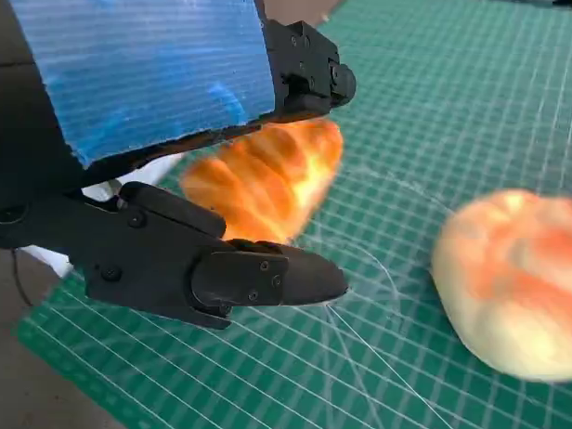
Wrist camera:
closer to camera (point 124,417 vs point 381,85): point 124,417
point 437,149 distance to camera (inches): 9.2
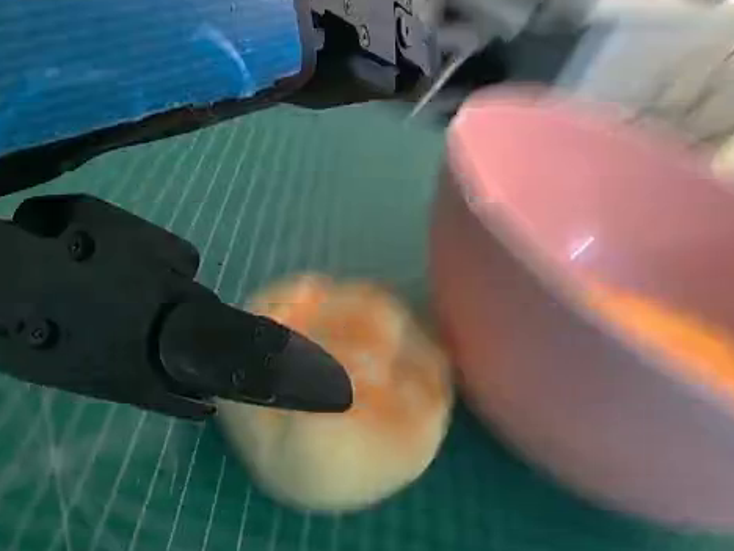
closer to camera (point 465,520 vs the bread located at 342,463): bread located at 342,463
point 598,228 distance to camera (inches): 12.3
